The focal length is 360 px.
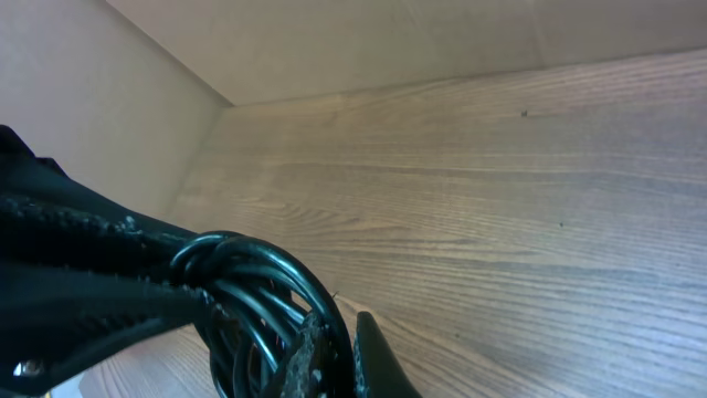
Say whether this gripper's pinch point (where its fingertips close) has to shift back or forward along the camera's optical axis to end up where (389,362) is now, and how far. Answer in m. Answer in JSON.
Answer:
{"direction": "back", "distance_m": 0.029}

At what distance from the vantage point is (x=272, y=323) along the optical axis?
0.11m

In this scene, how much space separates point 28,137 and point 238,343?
0.94m

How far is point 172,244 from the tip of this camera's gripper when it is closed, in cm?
6.8

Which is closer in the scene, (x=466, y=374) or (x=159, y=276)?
(x=159, y=276)

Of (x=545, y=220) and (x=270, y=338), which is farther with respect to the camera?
(x=545, y=220)

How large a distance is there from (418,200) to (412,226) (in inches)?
1.53

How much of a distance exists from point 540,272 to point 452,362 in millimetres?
135

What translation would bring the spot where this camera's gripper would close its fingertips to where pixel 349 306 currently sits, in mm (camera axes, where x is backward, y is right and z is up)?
(-404, -1, -118)

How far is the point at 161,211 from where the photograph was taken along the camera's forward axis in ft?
3.22

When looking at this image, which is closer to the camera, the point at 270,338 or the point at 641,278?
the point at 270,338

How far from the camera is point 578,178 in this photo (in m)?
0.40

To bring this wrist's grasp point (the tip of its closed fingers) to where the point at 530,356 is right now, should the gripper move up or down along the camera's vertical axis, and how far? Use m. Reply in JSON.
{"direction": "down", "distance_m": 0.122}

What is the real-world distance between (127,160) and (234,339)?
0.95 metres

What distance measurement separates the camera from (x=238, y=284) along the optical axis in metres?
0.12

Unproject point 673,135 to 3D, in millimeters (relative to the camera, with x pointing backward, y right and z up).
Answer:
(-358, 326, 62)

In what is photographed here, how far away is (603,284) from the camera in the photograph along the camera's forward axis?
33.9 centimetres

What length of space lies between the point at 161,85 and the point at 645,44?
3.258 feet

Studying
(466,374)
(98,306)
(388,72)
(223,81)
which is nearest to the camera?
(98,306)

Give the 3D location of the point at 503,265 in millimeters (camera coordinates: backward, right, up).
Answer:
(-402, 172, -77)

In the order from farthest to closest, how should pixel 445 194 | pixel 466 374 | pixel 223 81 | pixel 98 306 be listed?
1. pixel 223 81
2. pixel 445 194
3. pixel 466 374
4. pixel 98 306

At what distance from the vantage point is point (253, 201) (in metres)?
0.76

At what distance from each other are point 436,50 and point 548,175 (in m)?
0.25

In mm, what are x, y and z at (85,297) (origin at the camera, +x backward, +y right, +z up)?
(-103, -77, -29)

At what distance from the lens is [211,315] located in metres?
0.13

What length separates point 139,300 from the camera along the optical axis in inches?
4.47

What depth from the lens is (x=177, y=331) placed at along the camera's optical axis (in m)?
0.71
